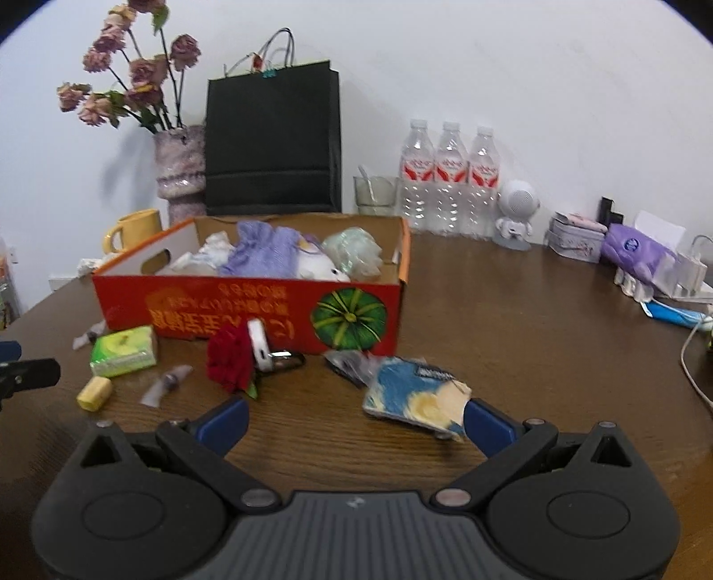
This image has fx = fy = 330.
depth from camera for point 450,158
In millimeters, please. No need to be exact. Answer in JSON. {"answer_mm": 537}
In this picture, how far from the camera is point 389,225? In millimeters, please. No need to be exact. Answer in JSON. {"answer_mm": 434}
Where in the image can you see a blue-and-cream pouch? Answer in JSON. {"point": [415, 397]}
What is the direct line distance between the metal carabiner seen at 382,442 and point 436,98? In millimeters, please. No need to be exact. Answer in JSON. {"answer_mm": null}
